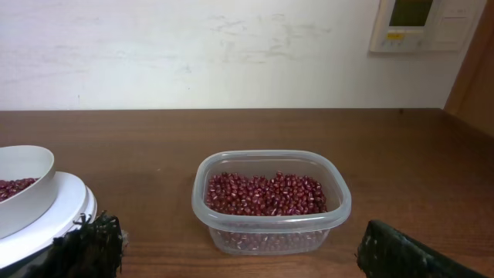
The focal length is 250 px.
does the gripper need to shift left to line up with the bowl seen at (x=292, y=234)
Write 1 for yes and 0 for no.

0

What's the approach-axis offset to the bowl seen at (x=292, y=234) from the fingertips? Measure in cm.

11.1 cm

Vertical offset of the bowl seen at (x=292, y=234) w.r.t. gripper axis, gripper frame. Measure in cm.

11.5 cm down

